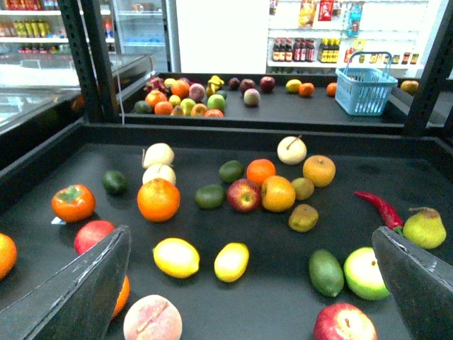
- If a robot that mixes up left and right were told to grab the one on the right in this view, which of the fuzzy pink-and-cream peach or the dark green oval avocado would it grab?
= the fuzzy pink-and-cream peach
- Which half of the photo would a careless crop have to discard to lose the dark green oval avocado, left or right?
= right
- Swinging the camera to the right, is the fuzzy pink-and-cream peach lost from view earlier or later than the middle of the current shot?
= earlier
